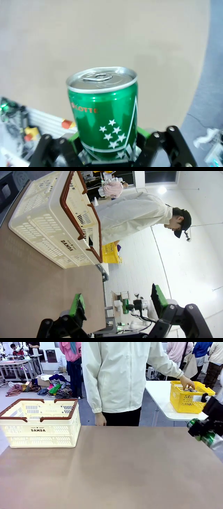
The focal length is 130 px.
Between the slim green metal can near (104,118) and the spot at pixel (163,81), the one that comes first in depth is the slim green metal can near (104,118).
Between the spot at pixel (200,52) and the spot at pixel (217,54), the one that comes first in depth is the spot at pixel (200,52).
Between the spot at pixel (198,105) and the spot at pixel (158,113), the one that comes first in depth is the spot at pixel (158,113).
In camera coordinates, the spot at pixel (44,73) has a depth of 37.9 cm.
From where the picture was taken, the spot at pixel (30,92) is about 41.4 cm away.
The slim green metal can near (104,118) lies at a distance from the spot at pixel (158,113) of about 32.9 cm.
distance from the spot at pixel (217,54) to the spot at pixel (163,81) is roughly 125.8 cm
